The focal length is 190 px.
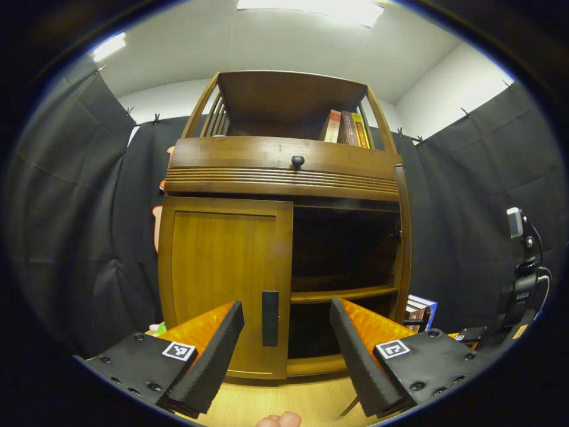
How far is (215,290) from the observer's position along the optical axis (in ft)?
1.101

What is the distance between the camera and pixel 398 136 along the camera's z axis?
1.032m

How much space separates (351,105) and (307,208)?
2.071 ft

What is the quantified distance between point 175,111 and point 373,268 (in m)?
1.982

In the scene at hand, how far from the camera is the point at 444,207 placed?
80.3cm

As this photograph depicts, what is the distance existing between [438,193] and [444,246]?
36.2 centimetres

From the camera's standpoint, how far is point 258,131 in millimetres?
829

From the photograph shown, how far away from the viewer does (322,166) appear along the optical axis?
384 millimetres

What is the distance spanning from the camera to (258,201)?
365 millimetres

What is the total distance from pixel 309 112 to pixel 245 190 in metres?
0.639

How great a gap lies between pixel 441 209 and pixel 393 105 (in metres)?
1.808

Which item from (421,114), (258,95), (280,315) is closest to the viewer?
(280,315)

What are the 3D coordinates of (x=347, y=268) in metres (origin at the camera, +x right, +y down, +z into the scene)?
(0.243, 0.242, 0.674)

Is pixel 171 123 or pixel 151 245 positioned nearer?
pixel 151 245

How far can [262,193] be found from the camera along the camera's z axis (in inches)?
14.18

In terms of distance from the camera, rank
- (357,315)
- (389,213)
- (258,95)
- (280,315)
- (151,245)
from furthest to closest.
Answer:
1. (151,245)
2. (258,95)
3. (389,213)
4. (280,315)
5. (357,315)

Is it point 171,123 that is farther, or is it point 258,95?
point 171,123

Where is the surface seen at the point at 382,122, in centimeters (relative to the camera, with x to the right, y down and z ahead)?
(30.5, -32.3, 47.1)

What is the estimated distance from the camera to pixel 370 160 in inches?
15.71

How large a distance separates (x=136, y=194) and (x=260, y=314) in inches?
37.88

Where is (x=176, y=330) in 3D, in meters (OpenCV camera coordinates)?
(-0.068, 0.083, 0.083)

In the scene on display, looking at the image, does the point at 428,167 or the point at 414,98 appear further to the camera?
the point at 414,98

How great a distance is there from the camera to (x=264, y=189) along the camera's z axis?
36.0 centimetres
